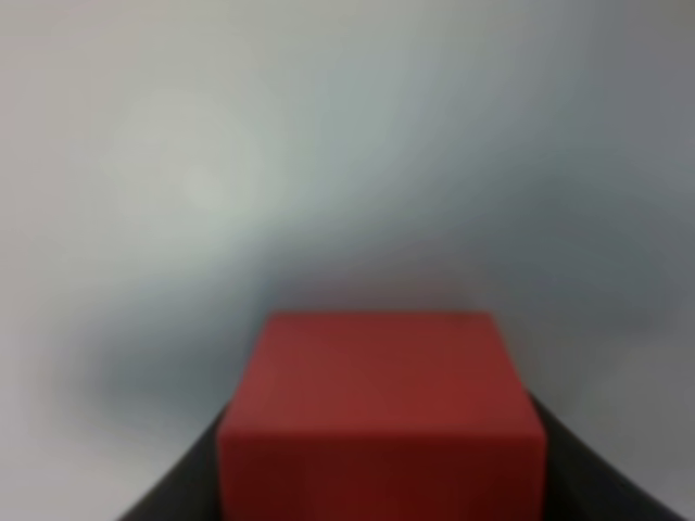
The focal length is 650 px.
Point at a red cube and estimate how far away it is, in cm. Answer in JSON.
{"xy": [380, 413], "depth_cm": 9.1}
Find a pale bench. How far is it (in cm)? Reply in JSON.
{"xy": [218, 163], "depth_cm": 11.1}
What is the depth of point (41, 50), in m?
0.11
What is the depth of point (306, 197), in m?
0.11
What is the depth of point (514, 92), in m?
0.11
